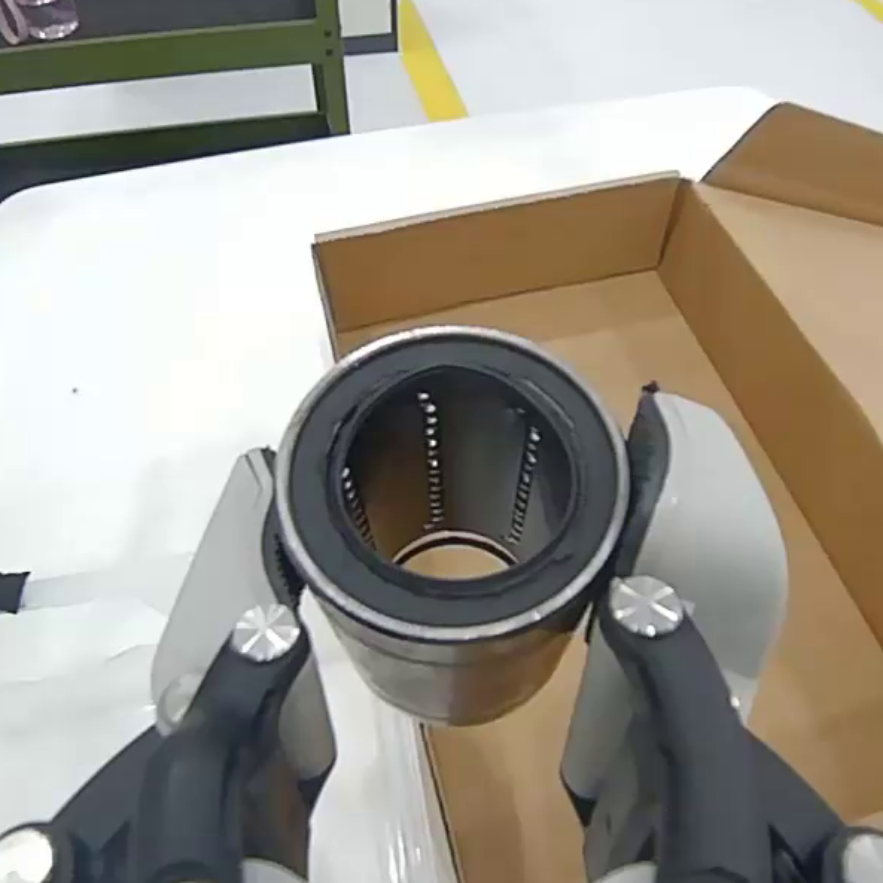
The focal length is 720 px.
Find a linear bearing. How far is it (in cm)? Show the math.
Location: (442, 603)
Edges: (320, 601), (611, 420)
Size in the image = sqrt((611 - 320)^2 + (601 - 420)^2) = 343 px
Real size ≈ 5.2 cm
Distance from the camera = focal length * real size / size in the image = 720 * 5.2 / 343 = 10.9 cm
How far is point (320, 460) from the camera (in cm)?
11.0
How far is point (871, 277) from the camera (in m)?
0.388
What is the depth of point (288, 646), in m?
0.086
